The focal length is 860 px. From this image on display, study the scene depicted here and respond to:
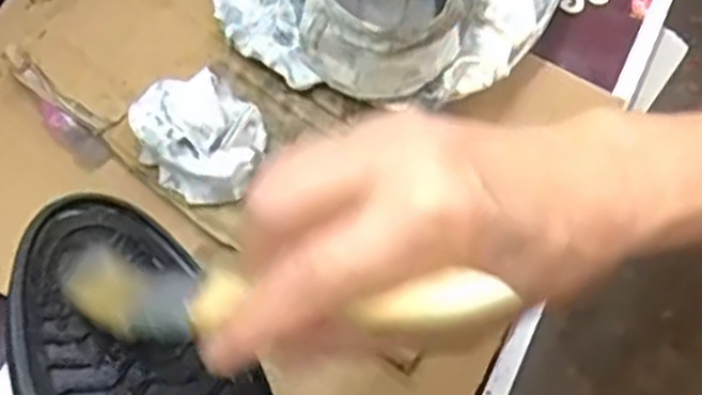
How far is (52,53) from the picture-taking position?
448mm

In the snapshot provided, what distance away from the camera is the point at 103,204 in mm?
312

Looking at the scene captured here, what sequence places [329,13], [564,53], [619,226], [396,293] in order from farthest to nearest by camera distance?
1. [564,53]
2. [329,13]
3. [619,226]
4. [396,293]

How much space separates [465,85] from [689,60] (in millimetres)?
1185

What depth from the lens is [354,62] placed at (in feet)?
1.35

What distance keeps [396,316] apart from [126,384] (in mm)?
96

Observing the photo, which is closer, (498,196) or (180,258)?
(498,196)

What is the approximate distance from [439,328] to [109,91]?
0.27m

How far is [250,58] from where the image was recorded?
447mm

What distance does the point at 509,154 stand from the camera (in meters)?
0.26

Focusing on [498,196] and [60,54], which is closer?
[498,196]

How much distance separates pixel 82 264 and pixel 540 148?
157 mm

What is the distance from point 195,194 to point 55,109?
8.7 centimetres

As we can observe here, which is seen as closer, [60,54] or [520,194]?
[520,194]

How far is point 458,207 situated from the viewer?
0.761ft

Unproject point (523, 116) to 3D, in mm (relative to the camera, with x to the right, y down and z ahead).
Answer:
(96, -45, 476)

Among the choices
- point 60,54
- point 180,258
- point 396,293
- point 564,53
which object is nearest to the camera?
point 396,293

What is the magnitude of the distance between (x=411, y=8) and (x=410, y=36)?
0.147 ft

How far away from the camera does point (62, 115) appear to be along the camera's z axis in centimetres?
43.1

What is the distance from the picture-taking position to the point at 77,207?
306mm

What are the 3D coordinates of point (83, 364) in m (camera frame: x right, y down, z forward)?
(-0.084, 0.053, 0.272)

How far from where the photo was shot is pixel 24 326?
0.877ft

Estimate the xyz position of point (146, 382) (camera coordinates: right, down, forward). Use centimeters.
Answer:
(-6.6, 6.0, 27.7)
